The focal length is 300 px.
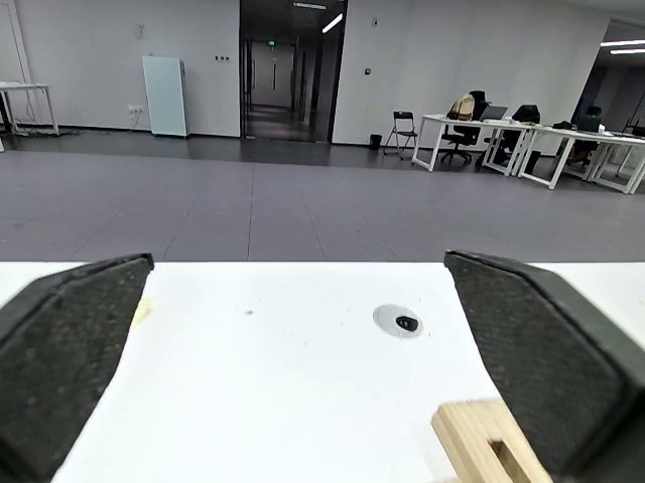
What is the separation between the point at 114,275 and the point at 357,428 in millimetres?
250

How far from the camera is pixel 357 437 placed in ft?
0.841

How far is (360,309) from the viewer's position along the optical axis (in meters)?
0.403

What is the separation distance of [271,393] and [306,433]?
4.9 centimetres

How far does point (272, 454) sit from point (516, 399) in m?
0.226

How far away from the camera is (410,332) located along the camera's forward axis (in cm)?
37.2

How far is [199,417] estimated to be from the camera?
25.9 centimetres

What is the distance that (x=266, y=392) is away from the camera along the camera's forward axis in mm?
286

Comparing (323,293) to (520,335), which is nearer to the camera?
(520,335)

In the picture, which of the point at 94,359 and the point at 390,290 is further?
the point at 390,290

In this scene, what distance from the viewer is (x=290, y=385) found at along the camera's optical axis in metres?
0.294

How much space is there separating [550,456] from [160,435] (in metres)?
0.273

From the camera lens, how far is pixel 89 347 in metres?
0.071

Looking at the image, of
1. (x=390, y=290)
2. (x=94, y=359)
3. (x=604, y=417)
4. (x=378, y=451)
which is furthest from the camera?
(x=390, y=290)

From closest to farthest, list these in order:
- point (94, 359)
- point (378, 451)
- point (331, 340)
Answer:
point (94, 359) → point (378, 451) → point (331, 340)

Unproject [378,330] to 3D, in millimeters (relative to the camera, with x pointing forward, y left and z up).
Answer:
(371, -74, -96)

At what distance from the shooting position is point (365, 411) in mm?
278

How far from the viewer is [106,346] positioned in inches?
3.03

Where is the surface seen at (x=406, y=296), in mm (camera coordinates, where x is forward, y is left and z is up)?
(437, -128, -64)

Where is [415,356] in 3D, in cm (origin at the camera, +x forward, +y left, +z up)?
(34.0, -11.0, -11.7)

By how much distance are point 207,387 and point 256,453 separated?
7.8 centimetres

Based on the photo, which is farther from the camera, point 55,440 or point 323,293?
point 323,293
